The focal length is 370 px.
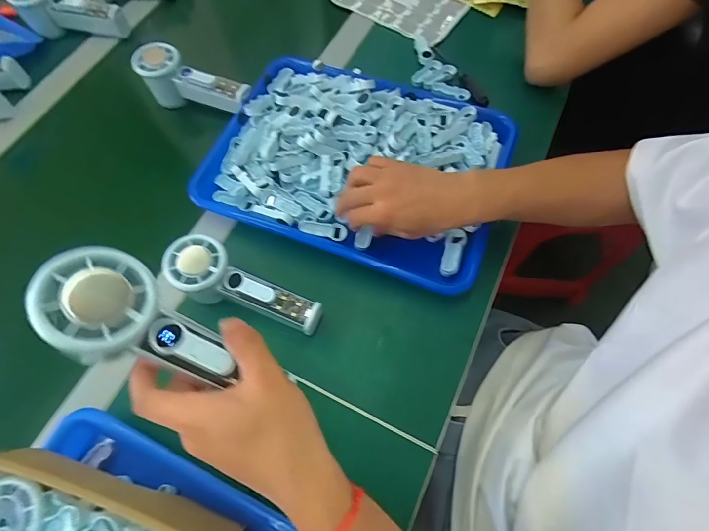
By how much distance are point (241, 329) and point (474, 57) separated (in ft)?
1.827

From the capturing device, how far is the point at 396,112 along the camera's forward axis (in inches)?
17.27

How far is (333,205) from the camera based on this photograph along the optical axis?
42.3 centimetres

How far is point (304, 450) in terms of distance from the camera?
0.689ft

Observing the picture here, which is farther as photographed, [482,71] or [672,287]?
[482,71]

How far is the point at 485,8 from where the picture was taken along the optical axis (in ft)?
1.813

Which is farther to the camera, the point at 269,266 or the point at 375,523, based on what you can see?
the point at 269,266

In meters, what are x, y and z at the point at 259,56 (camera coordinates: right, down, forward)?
(-0.275, -0.609, 1.074)

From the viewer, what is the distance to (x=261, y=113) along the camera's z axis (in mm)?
450

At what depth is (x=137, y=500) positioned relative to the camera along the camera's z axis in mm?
265

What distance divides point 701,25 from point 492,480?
0.534 meters

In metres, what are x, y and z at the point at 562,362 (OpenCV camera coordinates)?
(0.225, 0.105, 0.399)

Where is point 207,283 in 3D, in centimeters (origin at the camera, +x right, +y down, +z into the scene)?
(-13.9, 1.7, 34.8)

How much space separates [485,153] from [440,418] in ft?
0.976

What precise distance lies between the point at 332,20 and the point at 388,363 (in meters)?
0.983

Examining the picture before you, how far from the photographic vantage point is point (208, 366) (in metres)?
0.224

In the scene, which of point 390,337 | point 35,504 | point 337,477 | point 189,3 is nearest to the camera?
point 337,477

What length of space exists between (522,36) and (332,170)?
1.145 ft

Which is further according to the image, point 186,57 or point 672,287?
point 186,57

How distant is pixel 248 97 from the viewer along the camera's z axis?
1.512 ft

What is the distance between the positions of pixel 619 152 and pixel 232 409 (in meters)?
0.403

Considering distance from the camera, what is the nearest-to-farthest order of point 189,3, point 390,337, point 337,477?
point 337,477, point 390,337, point 189,3

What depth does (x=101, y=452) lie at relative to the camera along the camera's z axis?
0.331m
